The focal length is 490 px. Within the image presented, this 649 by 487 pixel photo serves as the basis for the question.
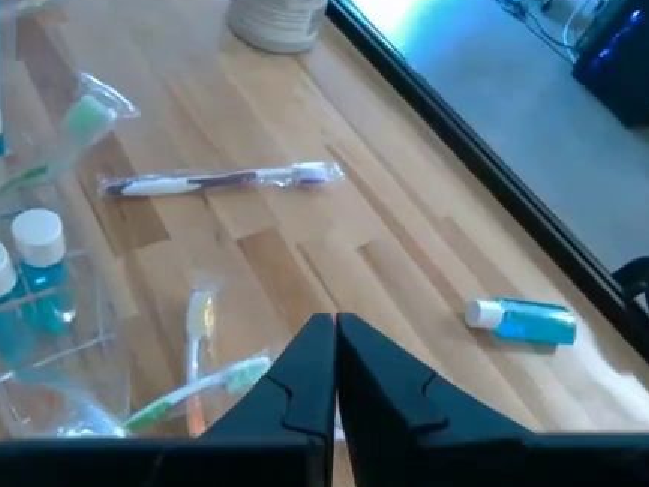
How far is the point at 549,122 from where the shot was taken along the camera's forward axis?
2.46m

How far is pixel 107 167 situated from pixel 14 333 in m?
0.17

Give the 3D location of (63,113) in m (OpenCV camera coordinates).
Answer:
(-0.222, -0.111, 0.398)

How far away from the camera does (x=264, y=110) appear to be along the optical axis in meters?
0.48

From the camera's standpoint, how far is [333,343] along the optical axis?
0.09 m

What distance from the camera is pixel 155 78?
0.46 m

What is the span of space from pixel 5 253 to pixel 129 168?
0.604ft

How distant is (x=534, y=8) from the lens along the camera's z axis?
319.8 centimetres

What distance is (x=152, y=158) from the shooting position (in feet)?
1.31

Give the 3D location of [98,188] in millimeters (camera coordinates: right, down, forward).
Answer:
(-174, -43, 360)

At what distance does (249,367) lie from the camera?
0.30m

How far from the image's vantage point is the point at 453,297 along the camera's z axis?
411 millimetres

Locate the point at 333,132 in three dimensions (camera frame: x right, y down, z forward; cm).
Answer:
(0.8, -11.2, 49.0)

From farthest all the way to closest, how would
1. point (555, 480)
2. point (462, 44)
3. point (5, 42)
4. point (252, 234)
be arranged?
point (462, 44) → point (5, 42) → point (252, 234) → point (555, 480)

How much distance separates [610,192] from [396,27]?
1320mm

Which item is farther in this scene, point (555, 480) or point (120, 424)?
point (120, 424)

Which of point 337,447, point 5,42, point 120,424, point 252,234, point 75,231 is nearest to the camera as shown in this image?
point 120,424

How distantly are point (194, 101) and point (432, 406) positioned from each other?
44.3cm

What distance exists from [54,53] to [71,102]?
0.07 meters

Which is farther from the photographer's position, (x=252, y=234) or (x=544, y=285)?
(x=544, y=285)

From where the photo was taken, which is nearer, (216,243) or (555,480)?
(555,480)

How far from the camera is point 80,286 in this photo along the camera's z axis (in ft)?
1.03

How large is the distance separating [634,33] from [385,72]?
2707mm
